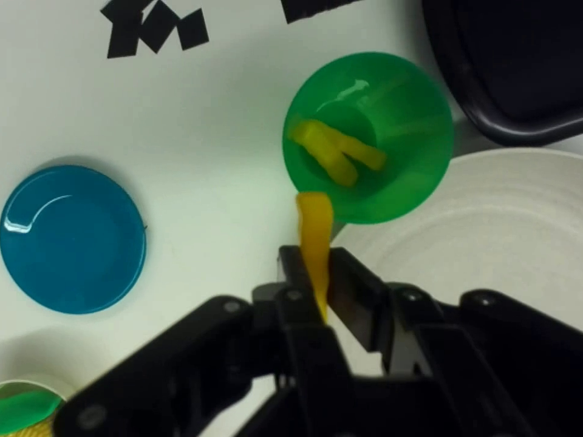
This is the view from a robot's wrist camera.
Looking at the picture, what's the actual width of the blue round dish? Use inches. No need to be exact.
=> 4 in wide.
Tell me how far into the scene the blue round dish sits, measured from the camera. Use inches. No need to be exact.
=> I'd estimate 12 in.
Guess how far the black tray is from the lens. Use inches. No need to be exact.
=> It's roughly 10 in from the lens.
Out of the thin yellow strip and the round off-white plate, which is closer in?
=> Pretty sure it's the thin yellow strip.
